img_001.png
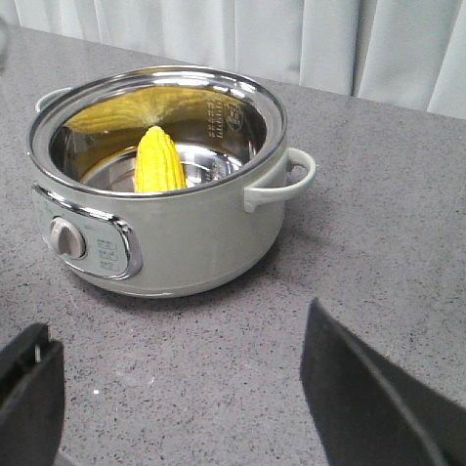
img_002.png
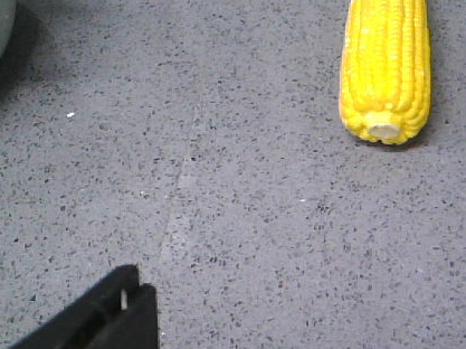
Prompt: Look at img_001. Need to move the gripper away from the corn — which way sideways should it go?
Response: right

